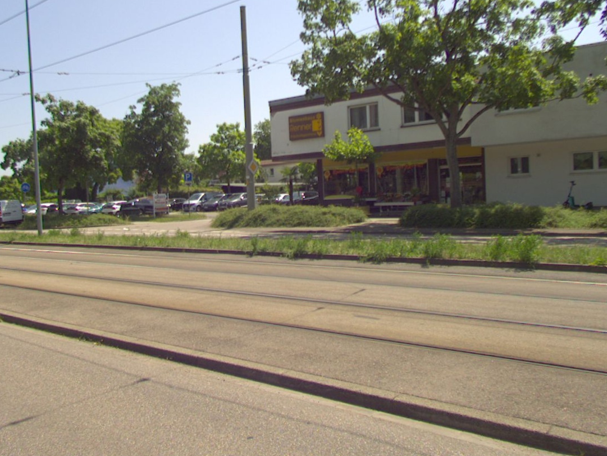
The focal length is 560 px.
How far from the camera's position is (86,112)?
37.2m

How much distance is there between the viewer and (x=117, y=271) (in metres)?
11.9

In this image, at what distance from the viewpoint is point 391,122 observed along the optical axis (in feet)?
99.0

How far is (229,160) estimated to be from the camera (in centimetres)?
5818

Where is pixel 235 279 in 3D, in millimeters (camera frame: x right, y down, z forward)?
(-1260, 902, 10191)

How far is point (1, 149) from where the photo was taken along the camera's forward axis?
119ft

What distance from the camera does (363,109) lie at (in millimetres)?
31349

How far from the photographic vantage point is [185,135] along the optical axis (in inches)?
1627

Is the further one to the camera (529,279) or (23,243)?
(23,243)

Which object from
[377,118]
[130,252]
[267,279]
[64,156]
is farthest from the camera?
[64,156]

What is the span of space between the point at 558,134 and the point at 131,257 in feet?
64.7

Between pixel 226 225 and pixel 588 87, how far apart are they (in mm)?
15981

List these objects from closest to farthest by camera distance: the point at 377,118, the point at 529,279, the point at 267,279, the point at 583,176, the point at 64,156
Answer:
the point at 529,279
the point at 267,279
the point at 583,176
the point at 377,118
the point at 64,156

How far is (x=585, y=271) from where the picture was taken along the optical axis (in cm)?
963

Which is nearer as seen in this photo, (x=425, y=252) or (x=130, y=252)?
(x=425, y=252)

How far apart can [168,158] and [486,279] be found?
3442cm

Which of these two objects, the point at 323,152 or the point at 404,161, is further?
the point at 404,161

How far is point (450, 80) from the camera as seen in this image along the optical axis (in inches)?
773

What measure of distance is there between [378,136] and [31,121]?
58.1 feet

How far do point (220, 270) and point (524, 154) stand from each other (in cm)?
2150

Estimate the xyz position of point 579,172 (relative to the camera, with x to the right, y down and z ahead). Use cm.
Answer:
(1256, -251, 2760)

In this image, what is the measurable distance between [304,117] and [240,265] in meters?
21.7

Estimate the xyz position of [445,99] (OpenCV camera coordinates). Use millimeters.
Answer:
(5124, -4602, 21273)
